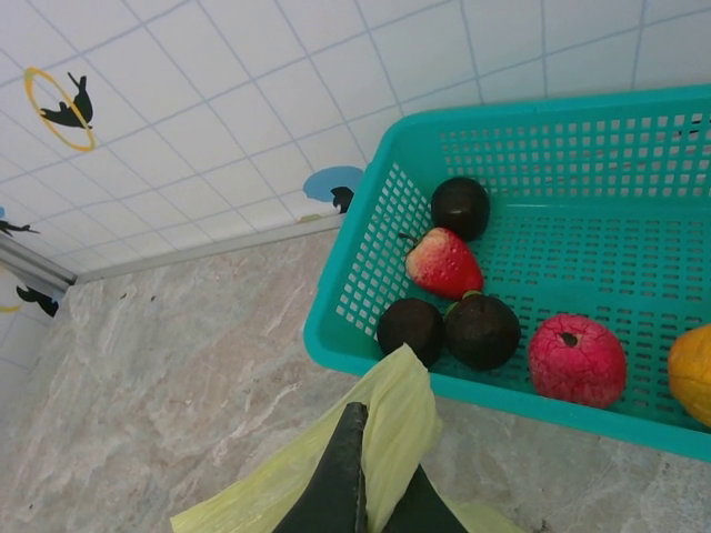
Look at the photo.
If I drew a straight line from the point at (499, 202) to the strawberry at (441, 264), how long would it be, in cm? Answer: 11.4 centimetres
If I drew a straight line from the point at (378, 358) to the point at (467, 24), how long would it be, in cm? Answer: 29.8 centimetres
If I drew a straight line from the point at (79, 334) to the point at (160, 136), how long would it be, in cm? Answer: 36.2 centimetres
